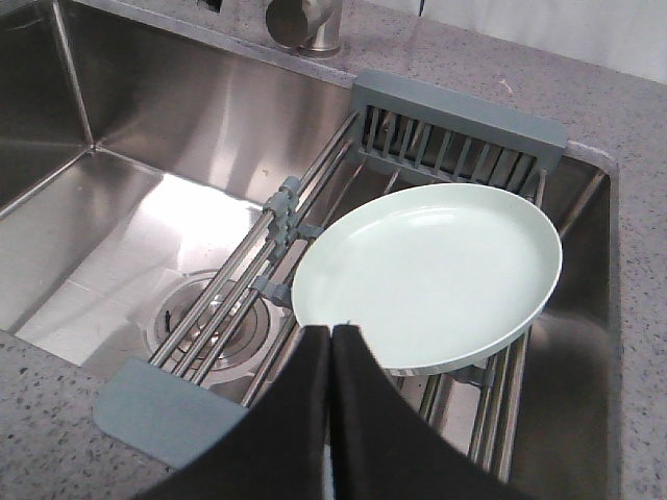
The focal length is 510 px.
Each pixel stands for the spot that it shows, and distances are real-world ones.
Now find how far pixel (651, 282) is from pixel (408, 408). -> Around 316 millimeters
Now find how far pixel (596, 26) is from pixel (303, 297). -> Around 477 millimeters
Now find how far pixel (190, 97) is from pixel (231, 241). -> Around 170 millimeters
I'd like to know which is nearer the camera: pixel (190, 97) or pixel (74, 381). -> Pixel (74, 381)
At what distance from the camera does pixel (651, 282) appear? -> Around 334 millimeters
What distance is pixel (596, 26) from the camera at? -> Around 585 millimeters
